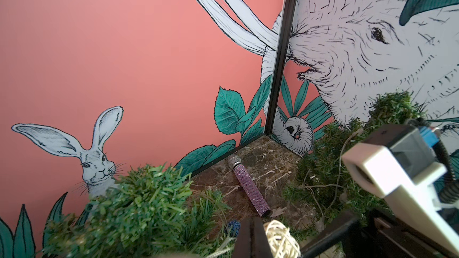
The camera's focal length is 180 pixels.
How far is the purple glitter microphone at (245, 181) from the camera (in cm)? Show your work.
Real size ≈ 23.5 cm
Edges: (230, 155), (266, 215)
Size in the image = √((266 − 230)² + (215 − 155)²) = 70 px
Depth = focal length × real size / size in the image = 180 × 23.5 / 70 = 60.4 cm
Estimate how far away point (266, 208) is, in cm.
52.5
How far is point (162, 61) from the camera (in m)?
0.455
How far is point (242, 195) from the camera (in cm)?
59.0
